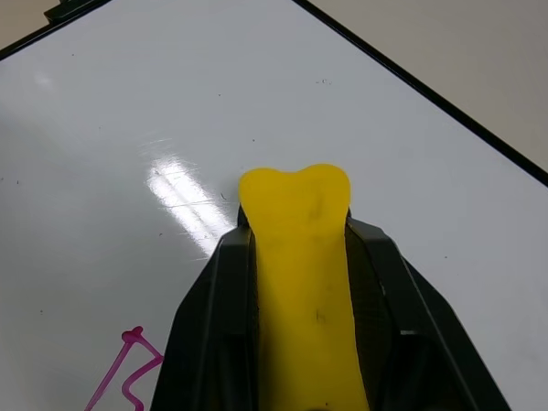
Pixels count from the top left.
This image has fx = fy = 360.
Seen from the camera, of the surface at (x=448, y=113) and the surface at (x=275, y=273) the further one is the surface at (x=448, y=113).
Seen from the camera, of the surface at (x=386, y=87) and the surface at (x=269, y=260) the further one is the surface at (x=386, y=87).
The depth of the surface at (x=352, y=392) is 8.1 cm.
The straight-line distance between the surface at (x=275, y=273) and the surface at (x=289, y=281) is 0.4 cm.
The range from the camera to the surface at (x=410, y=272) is 7.5 cm.
